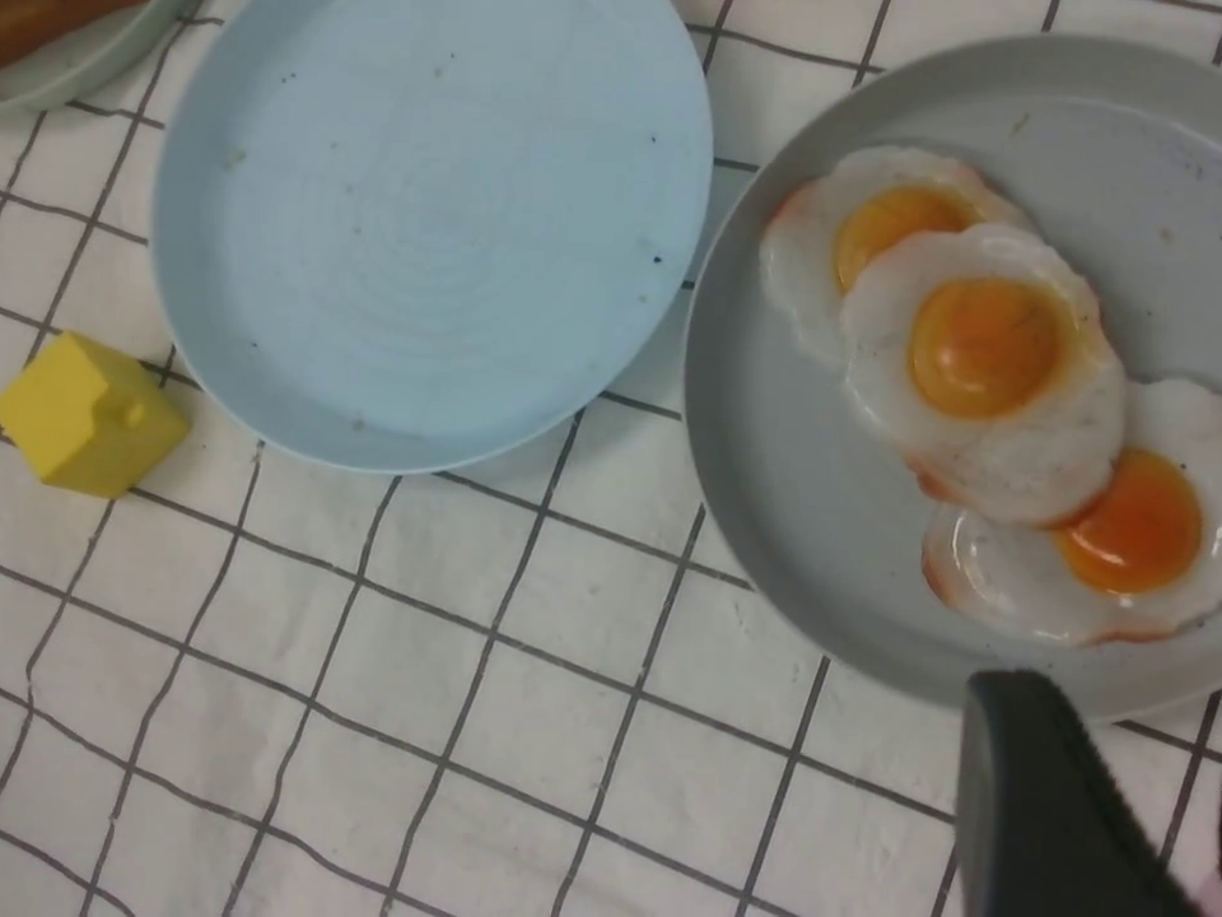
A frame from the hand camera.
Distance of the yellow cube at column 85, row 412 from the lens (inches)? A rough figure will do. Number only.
14
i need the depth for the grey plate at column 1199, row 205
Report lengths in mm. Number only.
319
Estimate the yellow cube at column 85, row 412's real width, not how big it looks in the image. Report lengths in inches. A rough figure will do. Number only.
2
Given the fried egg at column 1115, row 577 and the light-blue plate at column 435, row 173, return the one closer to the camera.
fried egg
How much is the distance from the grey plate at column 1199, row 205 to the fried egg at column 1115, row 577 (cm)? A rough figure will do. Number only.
11
